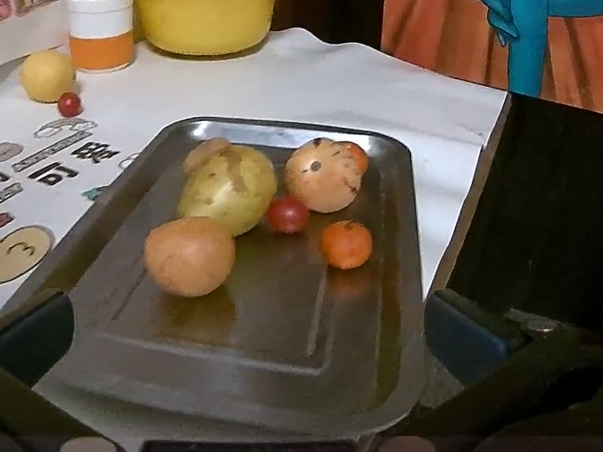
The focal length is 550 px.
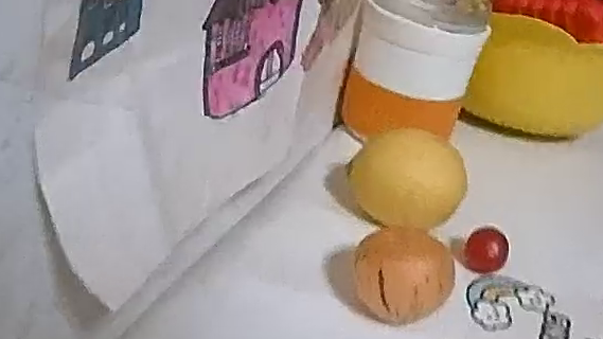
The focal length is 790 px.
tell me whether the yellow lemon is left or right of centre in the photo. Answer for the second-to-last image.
left
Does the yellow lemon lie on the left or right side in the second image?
right
